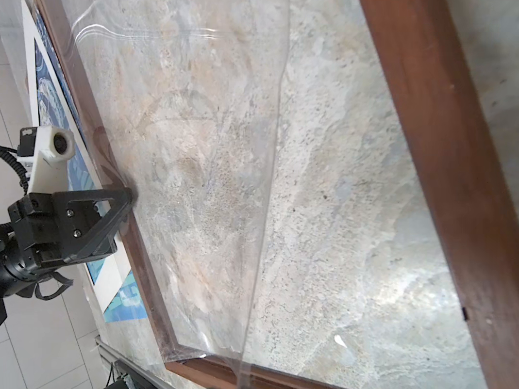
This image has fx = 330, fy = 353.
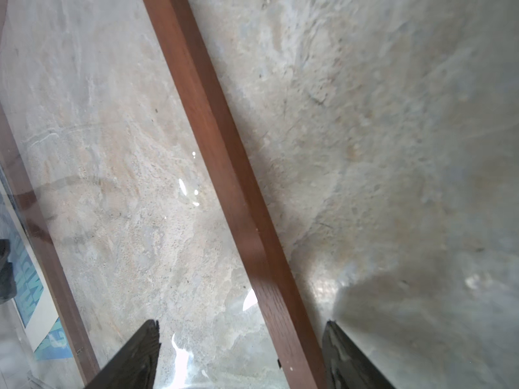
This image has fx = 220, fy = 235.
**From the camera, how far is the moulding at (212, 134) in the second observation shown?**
4.2 inches

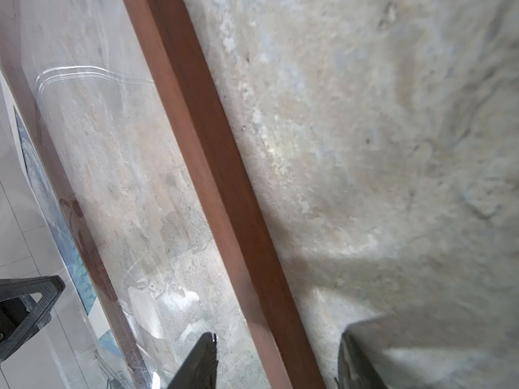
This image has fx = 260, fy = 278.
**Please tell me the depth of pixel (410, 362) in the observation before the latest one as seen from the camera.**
3.5 inches

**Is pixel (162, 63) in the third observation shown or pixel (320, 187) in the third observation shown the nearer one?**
Pixel (320, 187) in the third observation shown

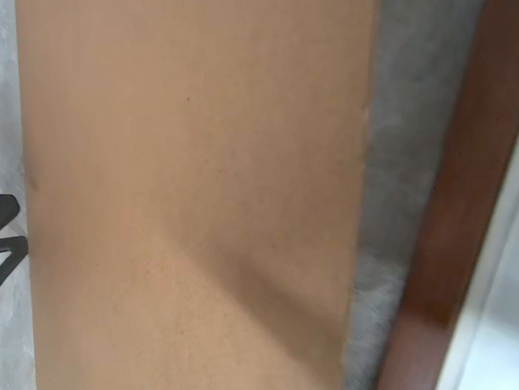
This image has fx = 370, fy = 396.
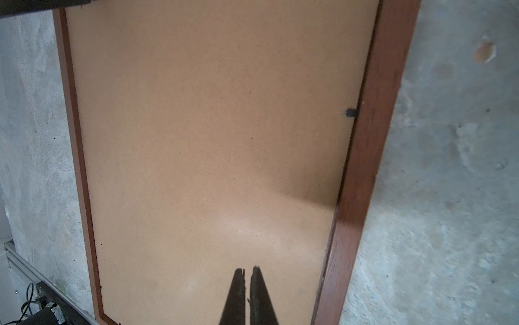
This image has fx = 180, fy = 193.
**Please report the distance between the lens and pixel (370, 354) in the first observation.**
6.0 inches

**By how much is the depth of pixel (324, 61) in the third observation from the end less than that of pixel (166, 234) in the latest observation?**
5.6 inches

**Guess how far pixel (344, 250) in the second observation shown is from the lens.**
3.8 inches

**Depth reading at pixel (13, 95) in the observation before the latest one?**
12.3 inches

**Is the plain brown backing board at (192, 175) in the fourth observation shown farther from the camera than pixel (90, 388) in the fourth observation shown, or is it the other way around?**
Pixel (90, 388) in the fourth observation shown

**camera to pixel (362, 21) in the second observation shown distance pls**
3.3 inches

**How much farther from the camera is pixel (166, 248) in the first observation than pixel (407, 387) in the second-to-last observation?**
6.4 inches

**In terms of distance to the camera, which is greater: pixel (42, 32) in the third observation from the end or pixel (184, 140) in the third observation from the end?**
Pixel (42, 32) in the third observation from the end

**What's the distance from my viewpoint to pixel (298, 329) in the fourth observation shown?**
5.1 inches

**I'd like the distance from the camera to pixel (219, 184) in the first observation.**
8.4 inches

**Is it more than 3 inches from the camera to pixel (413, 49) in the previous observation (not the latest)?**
Yes

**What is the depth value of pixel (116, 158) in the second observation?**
6.6 inches

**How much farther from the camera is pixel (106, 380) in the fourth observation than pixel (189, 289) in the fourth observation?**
2.2 inches

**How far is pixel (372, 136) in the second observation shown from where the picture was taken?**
3.4 inches

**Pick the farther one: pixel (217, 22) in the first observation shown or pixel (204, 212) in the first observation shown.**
Pixel (204, 212) in the first observation shown

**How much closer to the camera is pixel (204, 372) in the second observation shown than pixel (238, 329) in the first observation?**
3.3 inches

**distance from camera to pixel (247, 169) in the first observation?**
7.5 inches

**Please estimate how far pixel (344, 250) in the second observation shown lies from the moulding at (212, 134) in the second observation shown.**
3.1 inches

